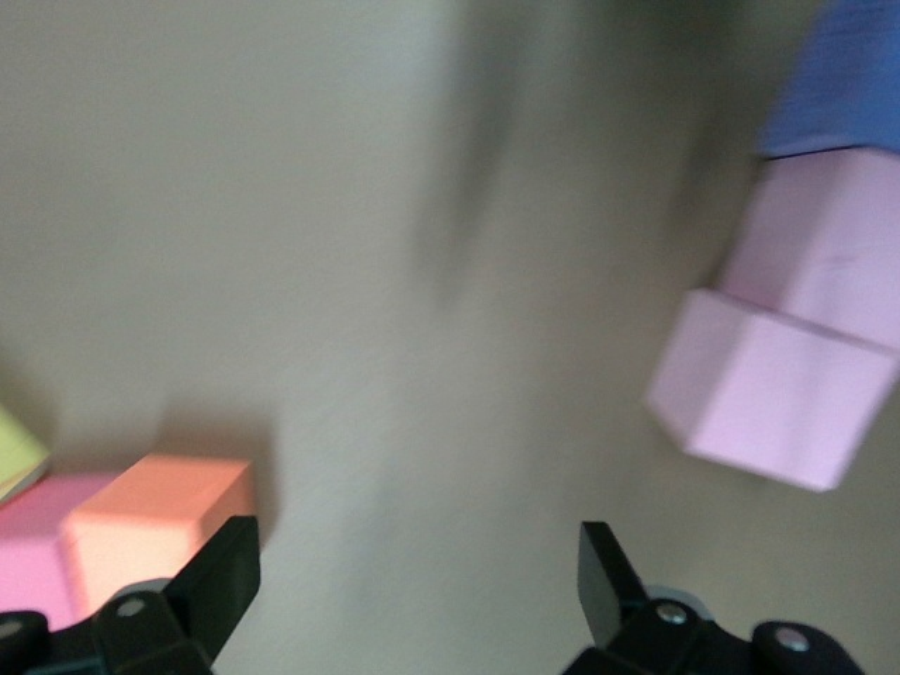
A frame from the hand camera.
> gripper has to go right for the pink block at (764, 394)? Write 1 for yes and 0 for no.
1
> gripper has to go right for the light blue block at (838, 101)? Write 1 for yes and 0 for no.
1
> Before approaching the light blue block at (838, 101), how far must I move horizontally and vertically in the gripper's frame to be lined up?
6 inches right / 6 inches up
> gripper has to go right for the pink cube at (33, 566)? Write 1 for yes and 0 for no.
0
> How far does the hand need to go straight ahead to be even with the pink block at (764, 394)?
About 2 inches
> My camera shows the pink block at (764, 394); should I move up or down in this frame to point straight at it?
Up
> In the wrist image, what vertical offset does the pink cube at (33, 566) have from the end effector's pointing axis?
2 inches down
